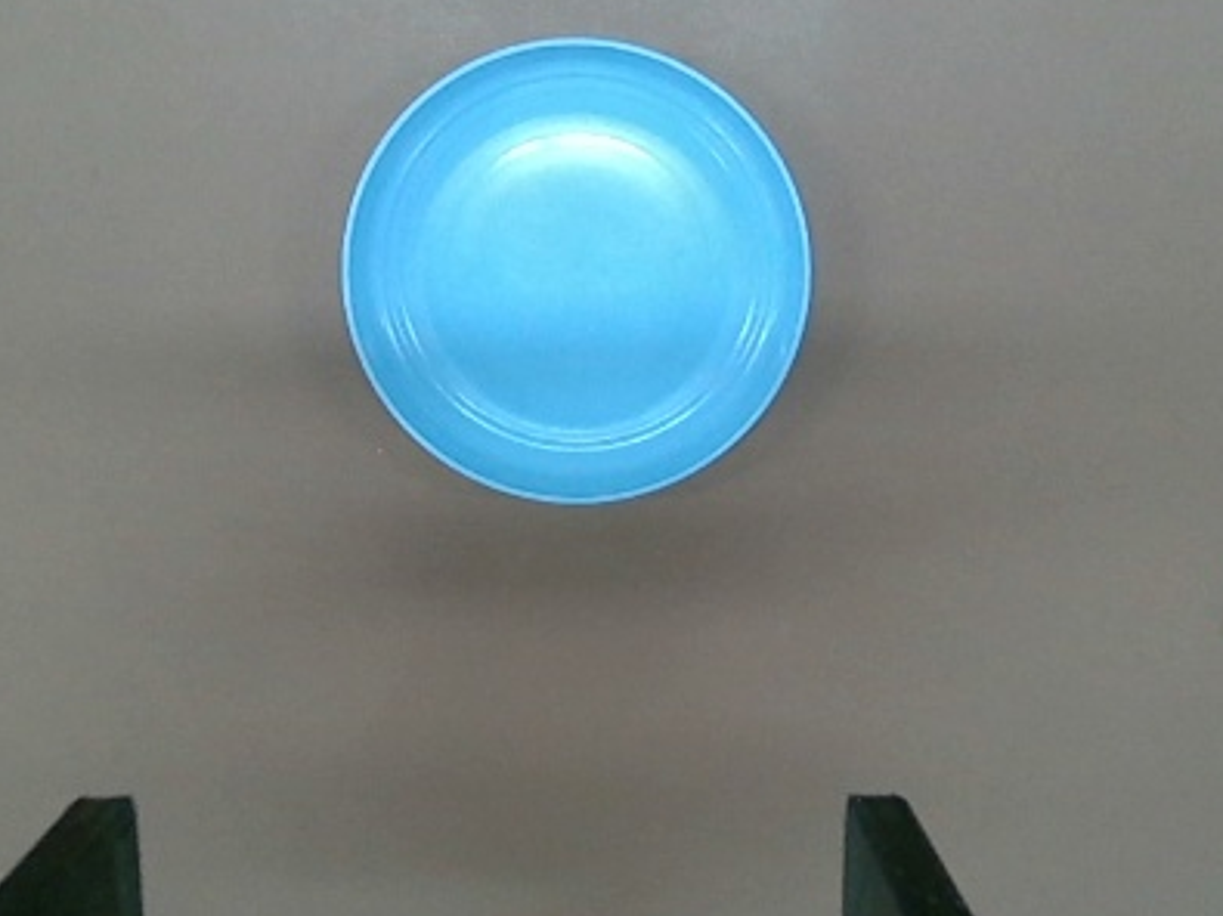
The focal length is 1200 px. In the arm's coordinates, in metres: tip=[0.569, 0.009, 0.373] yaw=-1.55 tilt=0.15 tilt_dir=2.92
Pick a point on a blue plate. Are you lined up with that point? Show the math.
Blue plate: at (577, 230)
Where the gripper would land: (577, 310)
Error right in the picture ≈ 0.001 m
Error up in the picture ≈ 0.035 m
Picture right, in the arm's axes = (cos(yaw), sin(yaw)) = (cos(-1.55), sin(-1.55)) = (0.021, -1.000)
Picture up, in the arm's axes = (-sin(yaw), cos(yaw)) = (1.000, 0.021)
Move = error right × picture right + error up × picture up = 0.001 × (0.021, -1.000) + 0.035 × (1.000, 0.021) = (0.035, 0.000) m
Goal = tip + move = (0.569, 0.009) + (0.035, 0.000) = (0.604, 0.009) m
Distance to move = √(0.035² + 0.000²) = 0.035 m
Lined up (within 0.02 m)? 0.035 ≥ 0.02, so no
